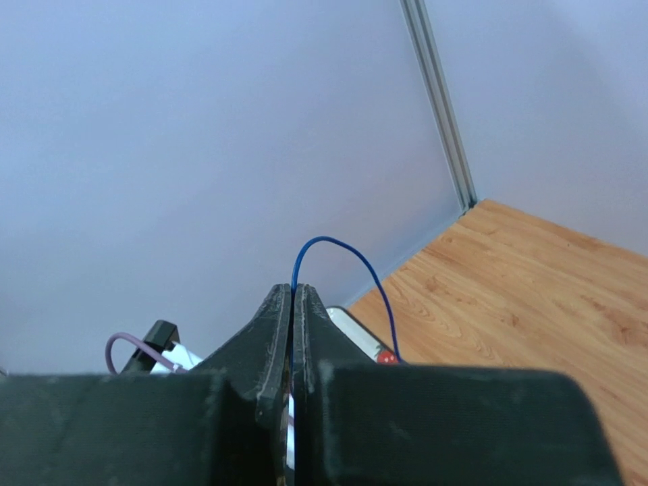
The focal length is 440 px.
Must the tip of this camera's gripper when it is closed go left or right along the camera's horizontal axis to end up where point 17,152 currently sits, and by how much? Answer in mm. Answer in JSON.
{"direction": "left", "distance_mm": 456}

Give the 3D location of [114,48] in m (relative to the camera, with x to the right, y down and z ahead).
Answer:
(-0.322, -0.299, 0.639)

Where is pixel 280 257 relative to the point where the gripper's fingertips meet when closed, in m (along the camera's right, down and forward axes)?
(-0.083, 0.014, 0.782)

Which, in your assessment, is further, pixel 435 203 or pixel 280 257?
pixel 435 203

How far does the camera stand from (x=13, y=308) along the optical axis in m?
0.708

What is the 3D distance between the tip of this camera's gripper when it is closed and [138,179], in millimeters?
669

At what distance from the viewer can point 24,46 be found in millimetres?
585

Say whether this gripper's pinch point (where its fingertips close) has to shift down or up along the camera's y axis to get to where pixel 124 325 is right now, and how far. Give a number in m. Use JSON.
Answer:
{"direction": "down", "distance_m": 0.143}

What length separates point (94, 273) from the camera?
75.3 cm

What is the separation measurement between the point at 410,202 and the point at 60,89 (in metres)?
0.746

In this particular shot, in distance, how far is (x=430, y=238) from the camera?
1.076m

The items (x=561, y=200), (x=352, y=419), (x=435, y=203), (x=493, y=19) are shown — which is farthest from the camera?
(x=435, y=203)

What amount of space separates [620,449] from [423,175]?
0.630 metres

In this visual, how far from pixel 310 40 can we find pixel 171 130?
0.983 feet

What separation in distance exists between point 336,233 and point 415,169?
23.7cm

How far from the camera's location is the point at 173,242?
80.3 cm

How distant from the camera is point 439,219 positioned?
1.100 m

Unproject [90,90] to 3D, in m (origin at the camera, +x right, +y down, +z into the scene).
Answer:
(-0.363, -0.236, 0.644)

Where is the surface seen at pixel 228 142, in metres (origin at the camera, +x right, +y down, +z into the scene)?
(-0.175, -0.183, 0.783)

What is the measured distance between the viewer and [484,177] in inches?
41.16

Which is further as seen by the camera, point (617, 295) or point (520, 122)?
point (520, 122)

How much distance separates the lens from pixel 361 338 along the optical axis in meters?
0.911

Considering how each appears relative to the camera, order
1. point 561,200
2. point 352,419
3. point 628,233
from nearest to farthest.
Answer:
point 352,419
point 628,233
point 561,200

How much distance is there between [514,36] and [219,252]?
643mm

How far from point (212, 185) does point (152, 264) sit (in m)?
0.188

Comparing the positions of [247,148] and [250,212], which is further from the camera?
[250,212]

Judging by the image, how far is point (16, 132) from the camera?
2.022ft
